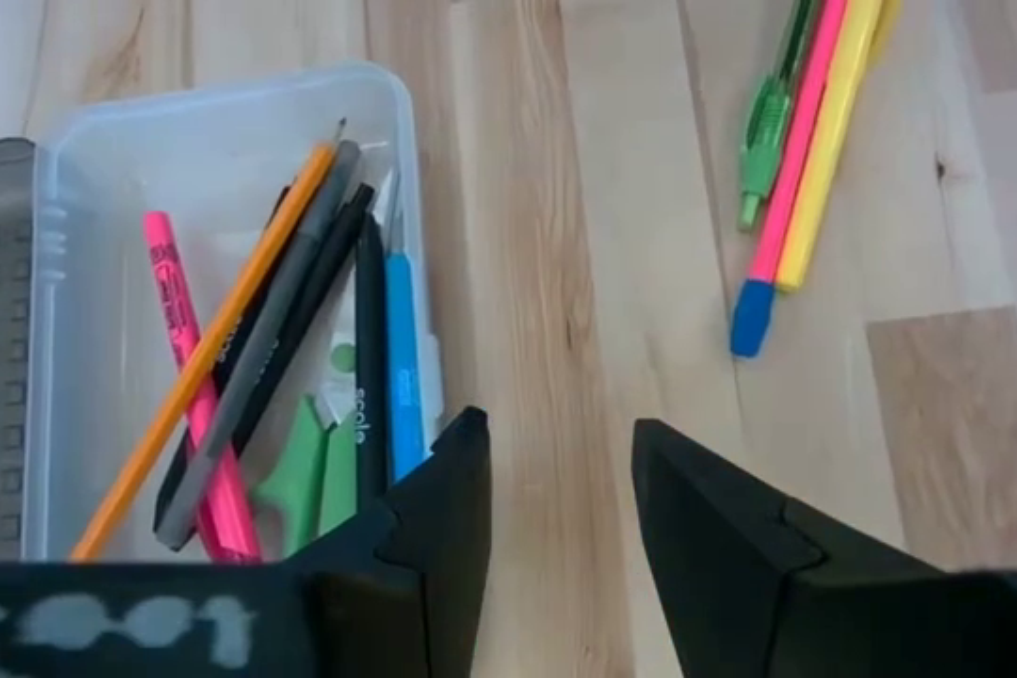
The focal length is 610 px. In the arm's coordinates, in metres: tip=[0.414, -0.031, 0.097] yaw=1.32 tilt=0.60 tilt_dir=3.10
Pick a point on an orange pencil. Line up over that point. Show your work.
Orange pencil: pixel (217, 338)
Spot straight below the gripper: (586, 471)
Gap right in the picture ~ -0.121 m
Gap up in the picture ~ 0.044 m
Picture right, in the arm's axes = (cos(yaw), sin(yaw)) = (cos(1.32), sin(1.32)) = (0.248, 0.969)
Picture up, in the arm's axes = (-sin(yaw), cos(yaw)) = (-0.969, 0.248)
Move = gap right * picture right + gap up * picture up = -0.121 * (0.248, 0.969) + 0.044 * (-0.969, 0.248) = (-0.073, -0.106) m
Target = tip + move = (0.414, -0.031) + (-0.073, -0.106) = (0.341, -0.137) m
Length of the move = sqrt((-0.073)**2 + (-0.106)**2) = 0.129 m
Lined up before the move (within 0.02 m)? 0.129 >= 0.02, so no
